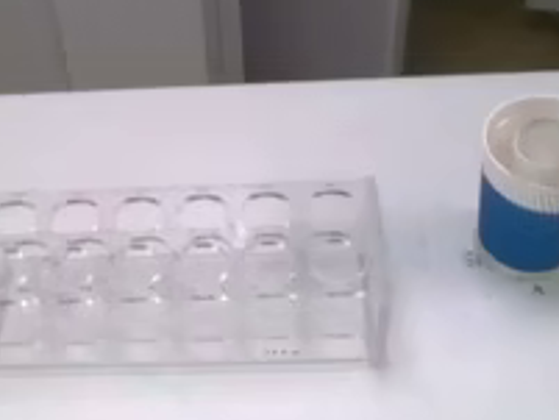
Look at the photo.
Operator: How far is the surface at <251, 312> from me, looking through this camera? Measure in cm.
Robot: 49.4 cm.
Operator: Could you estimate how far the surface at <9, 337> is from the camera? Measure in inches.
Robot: 20.9 in.
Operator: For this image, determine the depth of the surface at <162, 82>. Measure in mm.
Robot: 1426 mm.
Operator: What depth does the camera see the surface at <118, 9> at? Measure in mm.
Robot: 1385 mm.
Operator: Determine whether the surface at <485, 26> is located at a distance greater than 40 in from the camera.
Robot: Yes.
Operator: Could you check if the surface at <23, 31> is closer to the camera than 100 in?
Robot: Yes.
